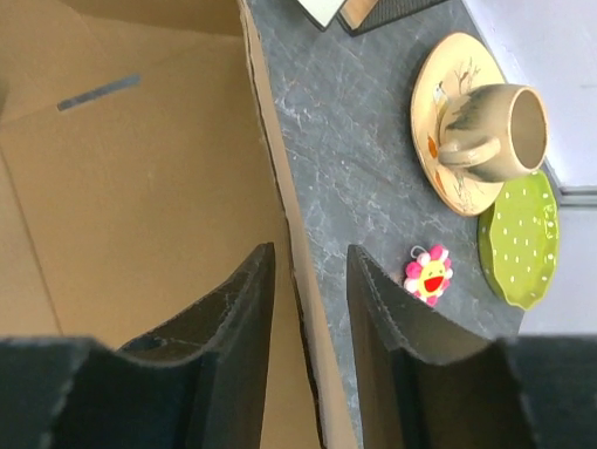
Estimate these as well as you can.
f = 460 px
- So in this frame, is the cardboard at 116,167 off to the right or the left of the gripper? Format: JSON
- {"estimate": "left"}
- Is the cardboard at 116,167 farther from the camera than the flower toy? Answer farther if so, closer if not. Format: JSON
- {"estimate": "closer"}
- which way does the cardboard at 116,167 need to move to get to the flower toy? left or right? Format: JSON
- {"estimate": "right"}
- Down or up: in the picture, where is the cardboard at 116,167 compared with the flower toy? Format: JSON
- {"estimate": "up"}
